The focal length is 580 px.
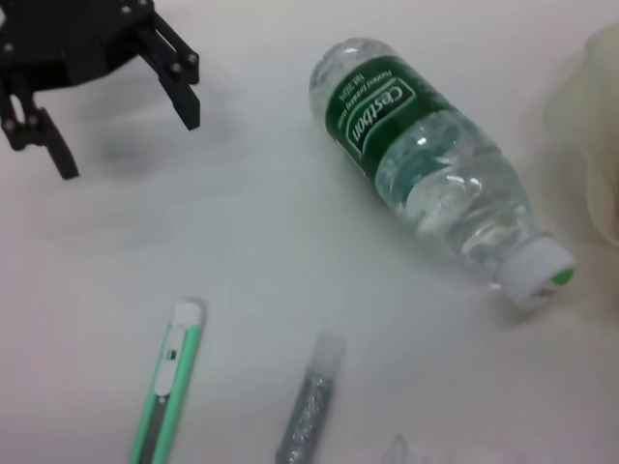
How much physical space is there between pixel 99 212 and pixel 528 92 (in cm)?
28.0

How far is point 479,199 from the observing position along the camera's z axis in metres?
0.275

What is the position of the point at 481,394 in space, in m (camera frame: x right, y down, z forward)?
(0.075, 0.074, 0.268)

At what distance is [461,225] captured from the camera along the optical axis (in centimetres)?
27.9

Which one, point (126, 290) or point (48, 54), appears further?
point (126, 290)

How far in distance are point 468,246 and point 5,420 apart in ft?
0.774

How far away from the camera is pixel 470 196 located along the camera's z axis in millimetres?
276

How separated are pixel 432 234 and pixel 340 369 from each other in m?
0.080

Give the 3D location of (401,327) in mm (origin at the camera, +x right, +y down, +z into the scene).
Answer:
(43, 47, 292)

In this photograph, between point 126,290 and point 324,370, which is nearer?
point 324,370

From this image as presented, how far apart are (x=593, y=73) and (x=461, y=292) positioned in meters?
0.139

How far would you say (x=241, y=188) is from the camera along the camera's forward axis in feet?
1.165

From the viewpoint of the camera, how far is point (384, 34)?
1.410 feet

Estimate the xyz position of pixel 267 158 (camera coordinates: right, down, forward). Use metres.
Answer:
(-0.031, -0.048, 0.368)

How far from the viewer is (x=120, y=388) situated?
0.286m

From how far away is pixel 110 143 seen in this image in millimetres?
388

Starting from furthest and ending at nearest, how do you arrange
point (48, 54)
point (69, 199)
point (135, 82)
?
point (135, 82)
point (69, 199)
point (48, 54)

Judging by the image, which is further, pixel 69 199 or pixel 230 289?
pixel 69 199

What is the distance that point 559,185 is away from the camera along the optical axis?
1.098ft

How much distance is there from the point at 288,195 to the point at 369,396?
13.1 centimetres

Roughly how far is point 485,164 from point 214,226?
155mm

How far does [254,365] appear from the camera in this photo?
11.26 inches

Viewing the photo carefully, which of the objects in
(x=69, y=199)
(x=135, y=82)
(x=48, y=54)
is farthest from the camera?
(x=135, y=82)
